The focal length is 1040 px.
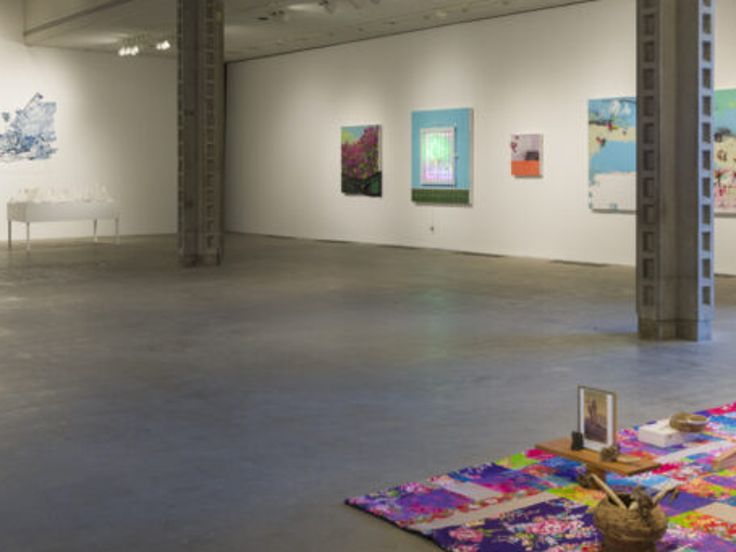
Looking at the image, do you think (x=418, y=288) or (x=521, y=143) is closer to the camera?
(x=418, y=288)

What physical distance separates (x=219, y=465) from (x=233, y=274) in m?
9.57

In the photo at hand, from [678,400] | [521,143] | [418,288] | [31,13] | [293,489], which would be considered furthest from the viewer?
[31,13]

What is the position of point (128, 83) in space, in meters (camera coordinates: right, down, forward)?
(-5.06, -4.16, 23.51)

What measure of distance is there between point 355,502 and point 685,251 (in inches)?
186

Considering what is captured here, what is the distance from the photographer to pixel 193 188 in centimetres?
1586

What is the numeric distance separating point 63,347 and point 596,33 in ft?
31.4

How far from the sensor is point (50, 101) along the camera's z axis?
22.5 m

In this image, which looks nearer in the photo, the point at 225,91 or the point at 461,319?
the point at 461,319

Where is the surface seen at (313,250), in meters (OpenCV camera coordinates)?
(-0.94, -0.47, 19.02)

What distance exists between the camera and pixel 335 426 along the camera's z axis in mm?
5597

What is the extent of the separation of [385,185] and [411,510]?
16.3 metres

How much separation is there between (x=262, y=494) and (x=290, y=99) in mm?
19060

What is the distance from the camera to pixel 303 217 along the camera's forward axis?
22.9 metres

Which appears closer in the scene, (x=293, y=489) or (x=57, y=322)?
(x=293, y=489)

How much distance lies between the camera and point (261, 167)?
24245mm

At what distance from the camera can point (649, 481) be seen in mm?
4358

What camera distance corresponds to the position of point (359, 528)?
3944 millimetres

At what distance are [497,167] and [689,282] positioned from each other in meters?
9.43

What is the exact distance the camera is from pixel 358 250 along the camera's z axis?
18.9 m

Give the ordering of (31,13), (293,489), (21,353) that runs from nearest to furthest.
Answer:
(293,489), (21,353), (31,13)

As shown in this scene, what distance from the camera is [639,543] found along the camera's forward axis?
343cm

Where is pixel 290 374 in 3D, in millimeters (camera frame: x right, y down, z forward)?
(-499, 657, 7119)
